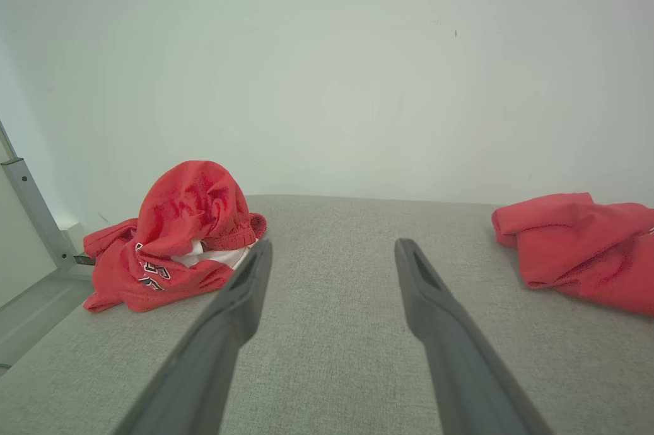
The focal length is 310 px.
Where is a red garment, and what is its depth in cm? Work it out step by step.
Location: (622, 254)
Opposite edges: (606, 304), (624, 203)
Span in the image = √((624 - 606)² + (304 - 203)²) = 103 px
Physical span ≈ 9.1 cm
Distance from the camera = focal length · physical span / span in the image = 310 · 9.1 / 103 = 27.4 cm
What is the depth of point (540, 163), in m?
0.591
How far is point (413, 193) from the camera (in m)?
0.665
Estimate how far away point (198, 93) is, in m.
0.645
